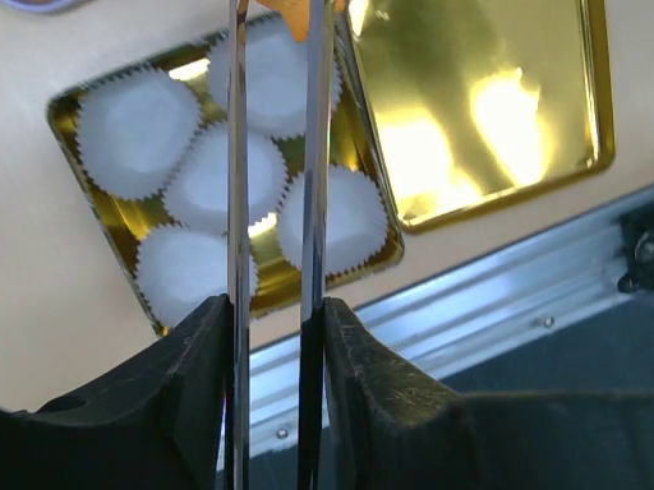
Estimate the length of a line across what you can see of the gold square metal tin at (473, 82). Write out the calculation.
Physical size ≈ 17.8 cm
Edges: (369, 113), (607, 44)
Apparent size = √((607 - 369)² + (113 - 44)²) = 248 px
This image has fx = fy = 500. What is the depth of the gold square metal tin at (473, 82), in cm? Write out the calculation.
Distance from the camera = focal length · physical size / apparent size = 500 · 17.8 / 248 = 35.9 cm
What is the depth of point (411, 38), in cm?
33.6
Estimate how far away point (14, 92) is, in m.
0.31
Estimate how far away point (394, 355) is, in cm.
9.7
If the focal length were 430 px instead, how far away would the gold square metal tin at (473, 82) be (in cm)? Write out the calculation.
Distance from the camera = focal length · physical size / apparent size = 430 · 17.8 / 248 = 30.9 cm
